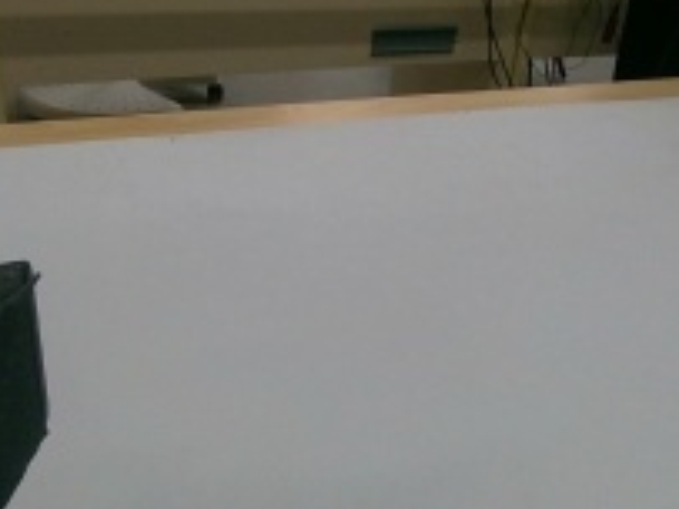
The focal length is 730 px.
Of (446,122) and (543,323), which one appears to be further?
(446,122)

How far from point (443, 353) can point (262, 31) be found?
4.397 feet

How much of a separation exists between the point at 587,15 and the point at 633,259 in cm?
160.9

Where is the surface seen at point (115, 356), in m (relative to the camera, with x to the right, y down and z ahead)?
(-0.080, 0.036, 0.255)

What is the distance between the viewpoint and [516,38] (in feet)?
5.714

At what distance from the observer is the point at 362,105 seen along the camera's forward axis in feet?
1.843

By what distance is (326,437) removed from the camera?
23.0 cm

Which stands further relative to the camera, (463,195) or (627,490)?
(463,195)

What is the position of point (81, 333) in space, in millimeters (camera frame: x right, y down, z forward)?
(-96, 29, 265)

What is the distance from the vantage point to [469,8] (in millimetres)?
1653

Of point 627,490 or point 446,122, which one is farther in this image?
point 446,122

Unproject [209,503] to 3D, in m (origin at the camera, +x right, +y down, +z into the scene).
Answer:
(-0.037, 0.070, 0.204)

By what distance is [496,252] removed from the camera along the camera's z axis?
1.123ft

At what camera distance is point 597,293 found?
0.320 metres

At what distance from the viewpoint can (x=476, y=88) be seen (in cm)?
177.2

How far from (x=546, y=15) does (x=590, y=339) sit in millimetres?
1615

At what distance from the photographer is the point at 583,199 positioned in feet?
1.318

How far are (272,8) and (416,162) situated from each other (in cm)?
115.9

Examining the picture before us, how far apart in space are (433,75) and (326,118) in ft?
4.071

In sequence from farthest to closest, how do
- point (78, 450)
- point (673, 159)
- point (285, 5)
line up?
point (285, 5) > point (673, 159) > point (78, 450)

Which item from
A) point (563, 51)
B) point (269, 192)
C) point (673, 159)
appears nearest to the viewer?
point (269, 192)

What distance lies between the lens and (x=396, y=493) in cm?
21.3

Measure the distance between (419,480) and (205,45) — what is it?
137.9cm
